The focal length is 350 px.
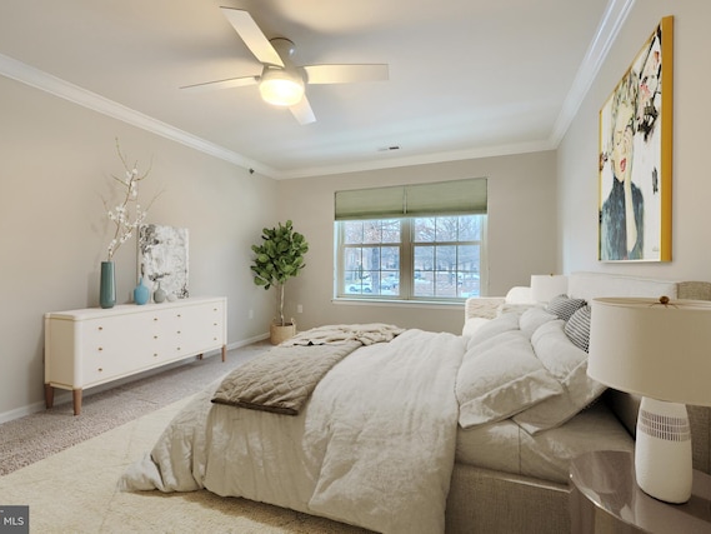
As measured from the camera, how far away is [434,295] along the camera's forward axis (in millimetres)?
4988

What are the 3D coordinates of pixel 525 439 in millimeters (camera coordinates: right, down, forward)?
(622, 635, 1321)

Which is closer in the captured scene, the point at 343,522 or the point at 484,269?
the point at 343,522

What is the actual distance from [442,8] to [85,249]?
331 cm

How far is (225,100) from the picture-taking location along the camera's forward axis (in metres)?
3.13

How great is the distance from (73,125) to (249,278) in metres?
2.70

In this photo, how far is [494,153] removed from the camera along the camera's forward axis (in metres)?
4.54

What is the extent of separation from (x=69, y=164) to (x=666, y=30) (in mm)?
3939

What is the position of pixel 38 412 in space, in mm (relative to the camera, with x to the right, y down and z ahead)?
(-2463, 1124, 2636)

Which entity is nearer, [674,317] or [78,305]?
[674,317]

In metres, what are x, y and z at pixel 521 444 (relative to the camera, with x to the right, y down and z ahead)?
(0.61, 0.65, 1.32)

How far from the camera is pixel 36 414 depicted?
2594 mm

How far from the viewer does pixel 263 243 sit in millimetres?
5324

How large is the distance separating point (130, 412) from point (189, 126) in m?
2.85

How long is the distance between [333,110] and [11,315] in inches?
122

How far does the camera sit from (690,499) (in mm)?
911

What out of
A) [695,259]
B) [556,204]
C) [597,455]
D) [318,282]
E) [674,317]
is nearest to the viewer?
[674,317]

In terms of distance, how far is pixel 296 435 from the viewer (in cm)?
153

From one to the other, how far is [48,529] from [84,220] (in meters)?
2.41

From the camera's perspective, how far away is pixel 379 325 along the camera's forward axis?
294 cm

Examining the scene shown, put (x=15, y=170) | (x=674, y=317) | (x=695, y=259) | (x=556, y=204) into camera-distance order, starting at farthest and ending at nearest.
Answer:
(x=556, y=204), (x=15, y=170), (x=695, y=259), (x=674, y=317)

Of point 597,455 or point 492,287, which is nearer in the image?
point 597,455

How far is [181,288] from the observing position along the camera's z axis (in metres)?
3.87
